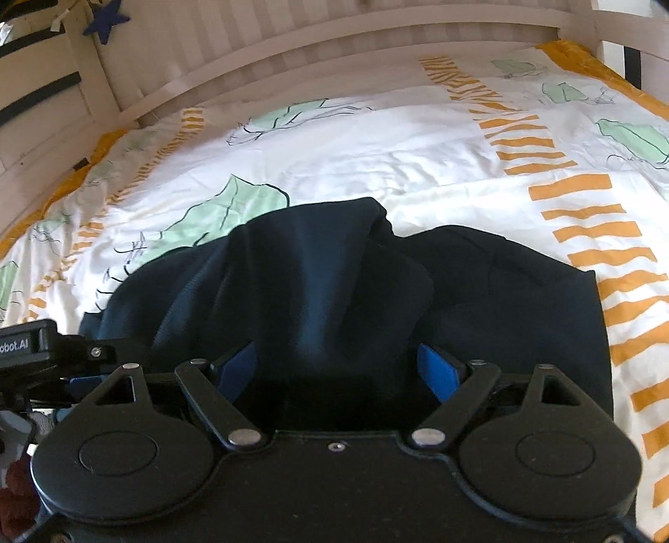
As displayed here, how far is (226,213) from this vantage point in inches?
15.71

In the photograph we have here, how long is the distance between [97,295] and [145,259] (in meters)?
0.084

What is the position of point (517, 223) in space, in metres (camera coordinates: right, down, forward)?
(0.149, -0.042, 0.227)

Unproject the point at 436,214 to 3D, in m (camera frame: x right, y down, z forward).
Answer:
(0.087, -0.053, 0.264)

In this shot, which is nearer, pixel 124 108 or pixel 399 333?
pixel 399 333

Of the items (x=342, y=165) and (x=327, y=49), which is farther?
(x=327, y=49)

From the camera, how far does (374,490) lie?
0.142ft

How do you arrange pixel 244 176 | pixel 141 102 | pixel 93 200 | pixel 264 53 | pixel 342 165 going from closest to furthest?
pixel 342 165, pixel 244 176, pixel 93 200, pixel 264 53, pixel 141 102

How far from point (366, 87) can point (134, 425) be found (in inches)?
31.49

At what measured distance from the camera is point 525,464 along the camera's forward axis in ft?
0.138

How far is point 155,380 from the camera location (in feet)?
0.254

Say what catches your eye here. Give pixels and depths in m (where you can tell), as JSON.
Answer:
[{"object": "dark blue star ornament", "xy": [107, 18]}, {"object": "large dark navy knitted garment", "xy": [376, 292], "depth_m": 0.143}]

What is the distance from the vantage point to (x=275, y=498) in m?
0.041

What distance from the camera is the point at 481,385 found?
7.5 cm

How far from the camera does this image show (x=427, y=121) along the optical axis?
0.418 metres

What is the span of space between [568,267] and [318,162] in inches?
13.92

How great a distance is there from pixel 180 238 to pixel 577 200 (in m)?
0.477

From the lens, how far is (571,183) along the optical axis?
228 millimetres
